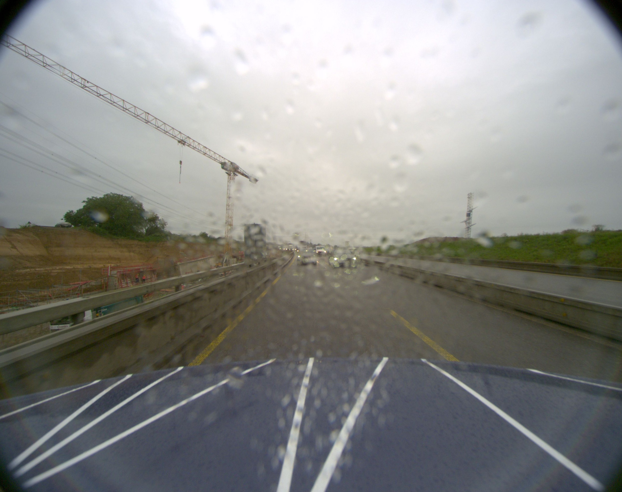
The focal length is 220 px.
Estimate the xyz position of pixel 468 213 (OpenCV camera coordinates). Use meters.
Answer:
(31.02, -6.92, 43.42)

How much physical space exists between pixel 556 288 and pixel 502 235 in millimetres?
23779

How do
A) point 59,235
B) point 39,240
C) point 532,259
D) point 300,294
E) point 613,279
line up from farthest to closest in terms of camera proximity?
point 59,235 > point 39,240 > point 532,259 > point 613,279 > point 300,294

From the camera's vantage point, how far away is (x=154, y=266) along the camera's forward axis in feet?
163

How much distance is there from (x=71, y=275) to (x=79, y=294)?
1453 cm

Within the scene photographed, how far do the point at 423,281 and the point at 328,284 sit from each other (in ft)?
12.8

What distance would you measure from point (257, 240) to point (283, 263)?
5.33 m

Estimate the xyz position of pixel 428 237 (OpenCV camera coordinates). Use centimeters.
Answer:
(3193, -287, 5979)

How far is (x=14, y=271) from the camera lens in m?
41.0

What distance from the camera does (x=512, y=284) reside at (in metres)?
8.65

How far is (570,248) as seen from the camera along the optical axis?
660 inches

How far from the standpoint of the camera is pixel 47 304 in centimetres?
2784

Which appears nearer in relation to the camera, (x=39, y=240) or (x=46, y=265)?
(x=46, y=265)

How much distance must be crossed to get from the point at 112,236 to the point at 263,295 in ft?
271

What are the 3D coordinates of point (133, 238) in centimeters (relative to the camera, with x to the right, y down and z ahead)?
(-5715, -318, 6980)

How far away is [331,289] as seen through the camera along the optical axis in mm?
8463

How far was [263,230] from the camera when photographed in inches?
497

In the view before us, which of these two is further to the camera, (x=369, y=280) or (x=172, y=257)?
(x=172, y=257)

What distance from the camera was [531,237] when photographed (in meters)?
21.6

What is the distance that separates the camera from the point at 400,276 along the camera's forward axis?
11.0 meters

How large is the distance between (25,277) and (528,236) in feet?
249

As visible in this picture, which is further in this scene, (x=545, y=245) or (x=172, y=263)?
(x=172, y=263)

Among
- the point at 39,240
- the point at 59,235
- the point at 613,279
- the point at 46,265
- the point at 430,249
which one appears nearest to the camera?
the point at 613,279
